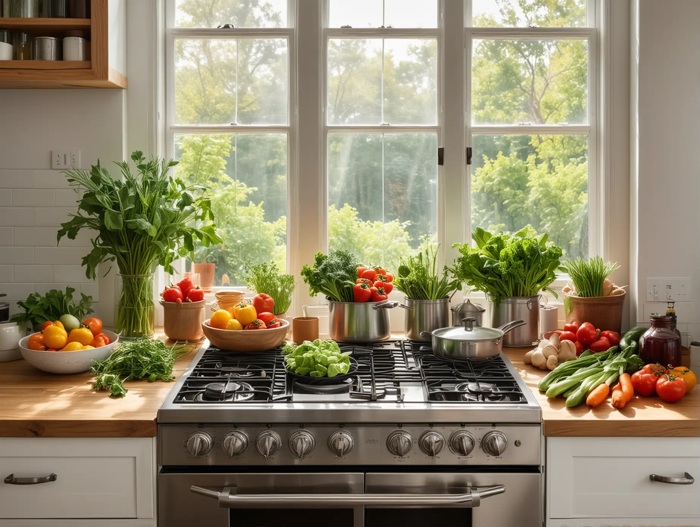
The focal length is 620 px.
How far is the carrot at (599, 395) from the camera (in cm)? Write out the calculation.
Edge pixels: (608, 384), (587, 405)
Real span ≈ 9.2 cm
Span in the image = √((608 - 587)² + (405 - 384)²) = 30 px
Distance = focal length × real span / span in the image = 620 × 9.2 / 30 = 190.1 cm
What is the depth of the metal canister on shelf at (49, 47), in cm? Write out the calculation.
Edge pixels: (33, 48), (61, 48)
Real span ≈ 11.8 cm
Span in the image = 61 - 33 = 28 px
Distance = focal length × real span / span in the image = 620 × 11.8 / 28 = 261.3 cm
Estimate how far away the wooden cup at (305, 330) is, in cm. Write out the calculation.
Edge pixels: (300, 316), (300, 344)
Real span ≈ 11.5 cm
Span in the image = 344 - 316 = 28 px
Distance = focal length × real span / span in the image = 620 × 11.5 / 28 = 254.6 cm
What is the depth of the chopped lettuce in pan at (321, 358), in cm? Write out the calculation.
Edge pixels: (284, 358), (349, 358)
Real span ≈ 22.3 cm
Span in the image = 349 - 284 = 65 px
Distance = focal length × real span / span in the image = 620 × 22.3 / 65 = 212.7 cm
